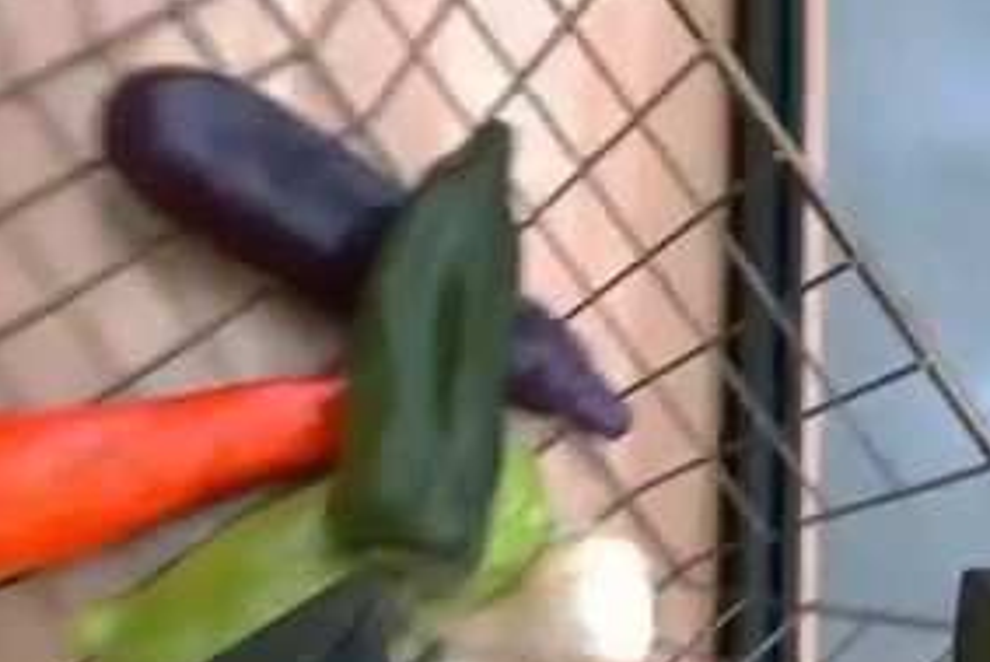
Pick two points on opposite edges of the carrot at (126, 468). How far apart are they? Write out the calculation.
Real size ≈ 3.5 cm
Edges: (118, 399), (135, 538)
Size in the image = √((135 - 118)² + (538 - 399)²) = 140 px
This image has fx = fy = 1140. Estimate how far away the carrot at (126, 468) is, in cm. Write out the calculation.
Distance = focal length · real size / size in the image = 1140 · 3.5 / 140 = 28.5 cm
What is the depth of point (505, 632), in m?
0.318
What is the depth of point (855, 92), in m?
1.421
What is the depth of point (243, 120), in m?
0.298
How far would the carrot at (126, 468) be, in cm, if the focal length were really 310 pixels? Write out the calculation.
Distance = focal length · real size / size in the image = 310 · 3.5 / 140 = 7.8 cm
